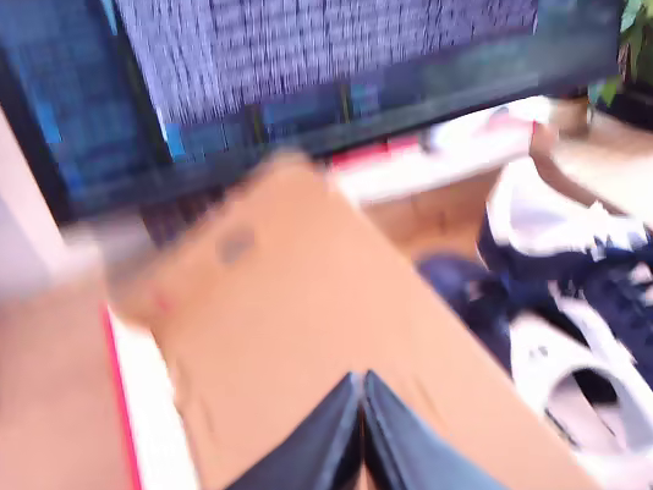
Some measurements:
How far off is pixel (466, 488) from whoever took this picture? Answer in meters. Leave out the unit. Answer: 0.078
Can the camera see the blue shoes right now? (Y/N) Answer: Y
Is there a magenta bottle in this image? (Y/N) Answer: N
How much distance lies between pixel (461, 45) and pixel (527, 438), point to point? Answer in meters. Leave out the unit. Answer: 0.358
